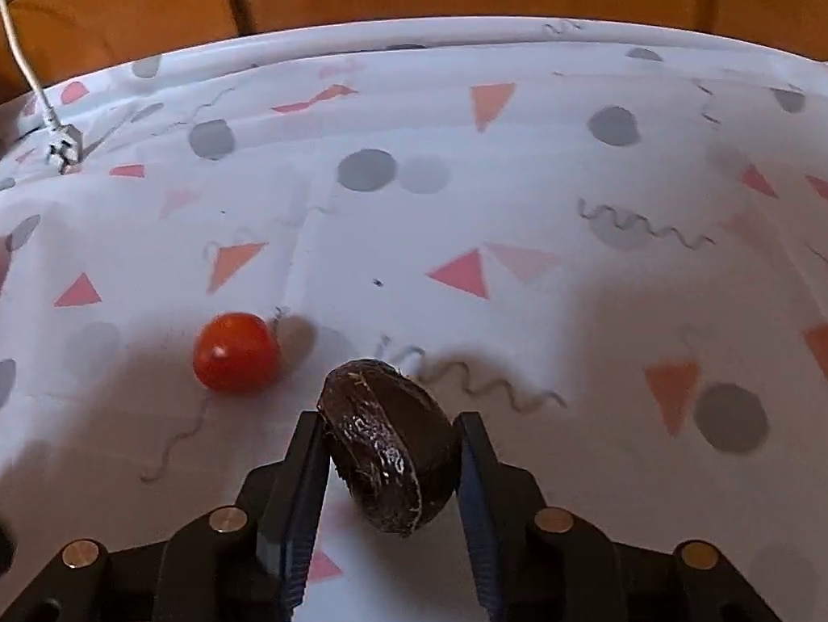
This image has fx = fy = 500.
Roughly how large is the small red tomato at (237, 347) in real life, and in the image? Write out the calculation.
Actual size ≈ 2.9 cm
Opposite edges: (237, 312), (237, 395)
Size in pixels = 395 - 312 = 83 px
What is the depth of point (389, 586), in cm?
12.1
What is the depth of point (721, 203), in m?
0.21
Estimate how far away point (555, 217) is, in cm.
21.6
